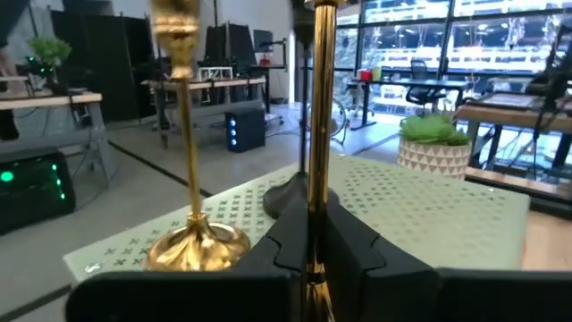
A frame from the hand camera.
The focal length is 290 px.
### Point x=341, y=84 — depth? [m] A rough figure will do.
5.04 meters

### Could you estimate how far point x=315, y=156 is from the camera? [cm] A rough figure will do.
9 centimeters

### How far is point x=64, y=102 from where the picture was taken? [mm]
2208 millimeters

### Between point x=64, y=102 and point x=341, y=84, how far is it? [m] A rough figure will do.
3.99 meters

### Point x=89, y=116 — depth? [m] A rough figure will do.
2.48 meters

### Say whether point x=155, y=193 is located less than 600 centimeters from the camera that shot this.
yes

